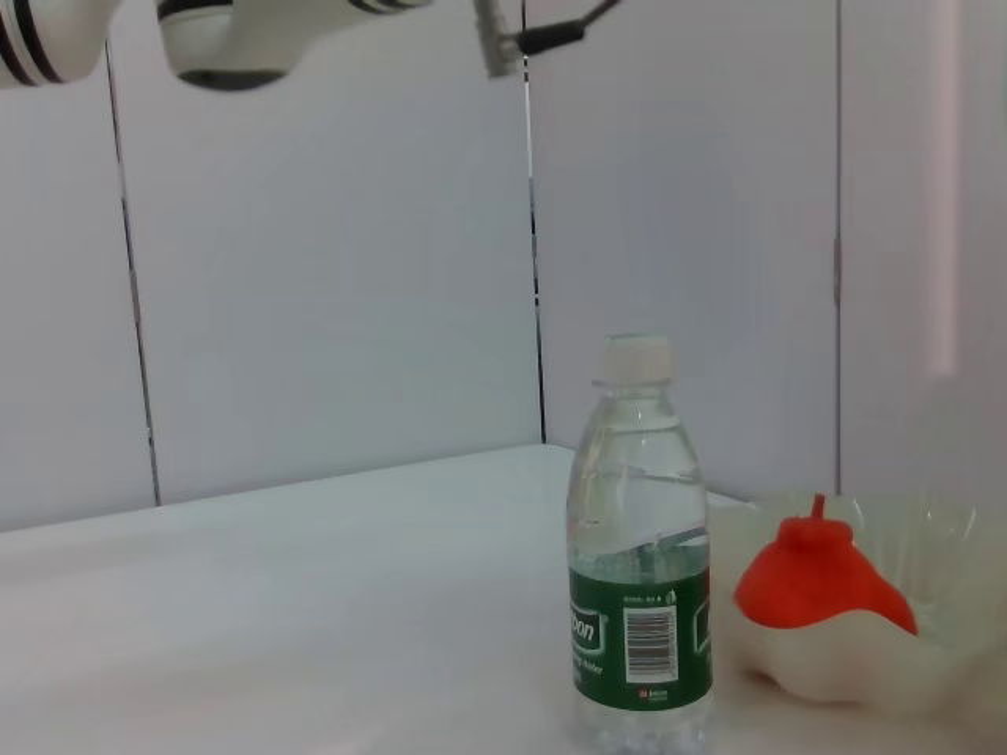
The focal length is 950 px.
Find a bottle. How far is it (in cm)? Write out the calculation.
Pixel: (638, 565)
Endpoints: (567, 548), (708, 543)
Size in pixels = sqrt((708 - 567)^2 + (548 - 543)^2) = 141 px
Real size ≈ 5.8 cm
Depth = focal length * real size / size in pixels = 950 * 5.8 / 141 = 39.1 cm
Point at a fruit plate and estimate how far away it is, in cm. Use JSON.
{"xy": [943, 662], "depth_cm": 37.9}
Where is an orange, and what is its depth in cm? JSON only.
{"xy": [818, 574], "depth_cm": 45.8}
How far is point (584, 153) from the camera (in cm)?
91.2
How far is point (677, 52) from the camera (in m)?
0.788
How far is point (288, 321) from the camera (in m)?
0.902
